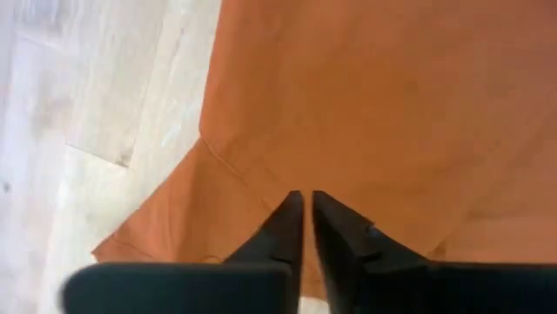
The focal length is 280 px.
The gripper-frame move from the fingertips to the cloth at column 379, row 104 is 4.4 cm to the right, 3.1 cm up and 5.9 cm forward.
